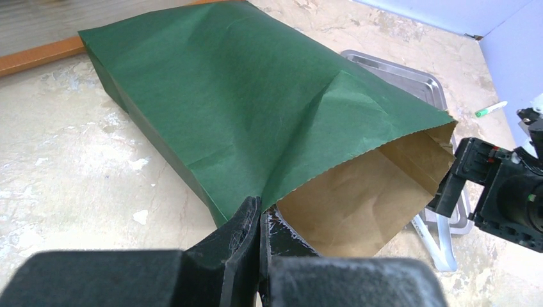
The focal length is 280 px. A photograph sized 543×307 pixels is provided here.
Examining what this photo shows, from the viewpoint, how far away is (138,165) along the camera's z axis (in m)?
0.358

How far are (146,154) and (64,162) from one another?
0.300ft

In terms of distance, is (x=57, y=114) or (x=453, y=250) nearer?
(x=57, y=114)

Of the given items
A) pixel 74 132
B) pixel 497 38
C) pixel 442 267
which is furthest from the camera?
pixel 497 38

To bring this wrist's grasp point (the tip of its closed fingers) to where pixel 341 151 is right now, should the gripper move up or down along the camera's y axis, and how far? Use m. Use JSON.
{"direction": "up", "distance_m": 0.026}

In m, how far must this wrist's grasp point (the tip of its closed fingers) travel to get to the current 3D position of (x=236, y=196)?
0.053

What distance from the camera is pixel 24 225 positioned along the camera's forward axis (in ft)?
0.977

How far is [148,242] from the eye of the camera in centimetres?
33.0

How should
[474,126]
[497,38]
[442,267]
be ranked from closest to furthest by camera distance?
[442,267], [474,126], [497,38]

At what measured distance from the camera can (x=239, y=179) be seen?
204 millimetres

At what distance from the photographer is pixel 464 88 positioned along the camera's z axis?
2.139 feet

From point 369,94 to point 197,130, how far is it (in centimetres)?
14.9

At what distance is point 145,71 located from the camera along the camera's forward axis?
290 mm

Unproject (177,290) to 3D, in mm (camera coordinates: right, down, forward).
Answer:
(-11, 15, 32)

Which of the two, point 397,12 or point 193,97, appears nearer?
point 193,97

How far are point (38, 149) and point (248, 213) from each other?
35.0 centimetres

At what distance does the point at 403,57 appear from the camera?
62.1 centimetres

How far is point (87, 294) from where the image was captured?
0.030m

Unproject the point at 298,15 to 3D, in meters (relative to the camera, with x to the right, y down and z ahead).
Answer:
(0.048, -0.287, 0.560)

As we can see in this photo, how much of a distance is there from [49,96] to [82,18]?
13.8 centimetres

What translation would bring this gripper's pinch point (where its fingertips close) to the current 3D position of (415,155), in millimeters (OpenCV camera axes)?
(130, -24, 91)

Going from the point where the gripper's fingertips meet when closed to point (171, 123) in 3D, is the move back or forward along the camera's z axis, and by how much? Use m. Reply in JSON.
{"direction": "forward", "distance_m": 0.104}

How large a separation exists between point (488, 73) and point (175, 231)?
0.833m

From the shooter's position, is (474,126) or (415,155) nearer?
(415,155)

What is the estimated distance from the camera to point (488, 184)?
31.8cm

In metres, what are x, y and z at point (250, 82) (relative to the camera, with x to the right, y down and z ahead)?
(-0.021, -0.062, 0.233)

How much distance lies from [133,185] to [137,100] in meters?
0.126
